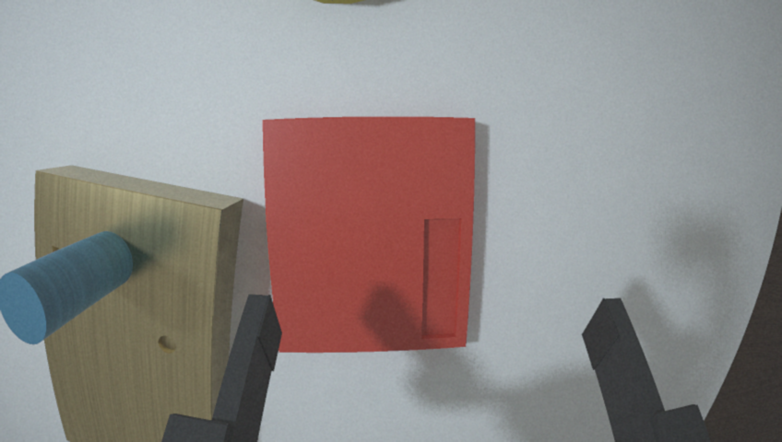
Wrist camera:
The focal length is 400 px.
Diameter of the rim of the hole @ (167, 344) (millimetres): 10
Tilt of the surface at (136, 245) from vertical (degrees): 90
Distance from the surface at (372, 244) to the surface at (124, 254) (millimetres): 112
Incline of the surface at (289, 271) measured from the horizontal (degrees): 0
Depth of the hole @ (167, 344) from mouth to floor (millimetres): 4
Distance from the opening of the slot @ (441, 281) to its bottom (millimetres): 4
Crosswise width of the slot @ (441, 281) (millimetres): 17
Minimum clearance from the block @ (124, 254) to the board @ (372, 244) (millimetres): 14
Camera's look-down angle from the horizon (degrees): 78
